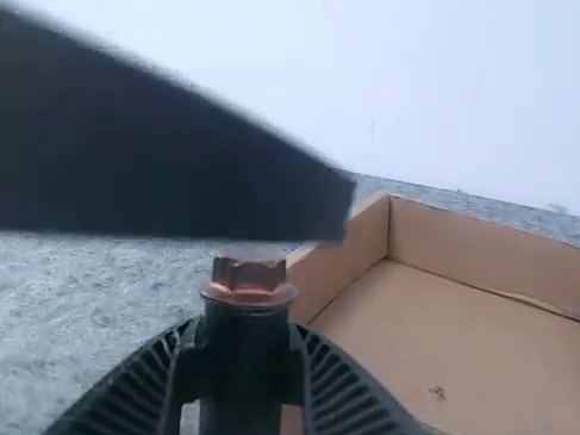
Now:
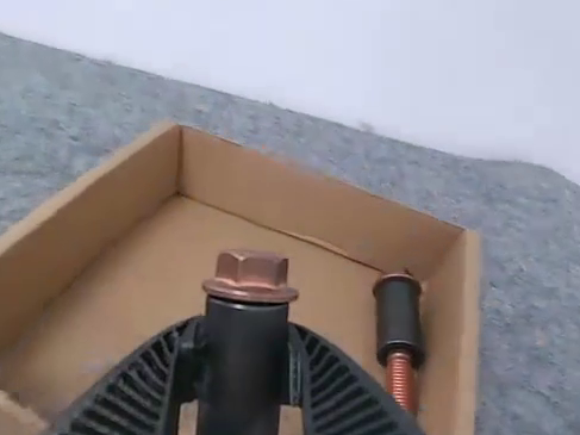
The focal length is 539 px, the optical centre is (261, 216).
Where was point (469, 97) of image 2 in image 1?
out of view
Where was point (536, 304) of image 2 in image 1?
out of view
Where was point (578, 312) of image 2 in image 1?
out of view
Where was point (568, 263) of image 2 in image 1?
out of view
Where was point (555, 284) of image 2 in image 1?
out of view
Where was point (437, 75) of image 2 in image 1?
out of view
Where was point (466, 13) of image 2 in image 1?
out of view
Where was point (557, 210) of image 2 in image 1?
out of view
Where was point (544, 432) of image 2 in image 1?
out of view
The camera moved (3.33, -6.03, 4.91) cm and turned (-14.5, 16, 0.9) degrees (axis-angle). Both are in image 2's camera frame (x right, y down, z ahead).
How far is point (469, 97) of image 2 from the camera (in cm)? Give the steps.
In image 1: out of view, so can't triangulate
Depth by eye ≈ 43.7 cm
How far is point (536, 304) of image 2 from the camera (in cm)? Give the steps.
In image 1: out of view, so can't triangulate
Depth by eye ≈ 35.8 cm
